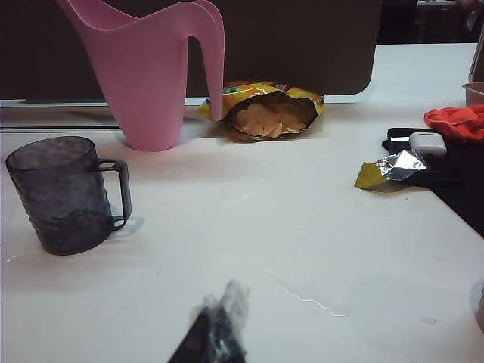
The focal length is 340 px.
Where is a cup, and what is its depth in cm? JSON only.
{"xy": [54, 172], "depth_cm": 30.0}
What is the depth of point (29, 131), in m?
0.649
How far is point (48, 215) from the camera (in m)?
0.318
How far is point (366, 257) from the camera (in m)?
0.327
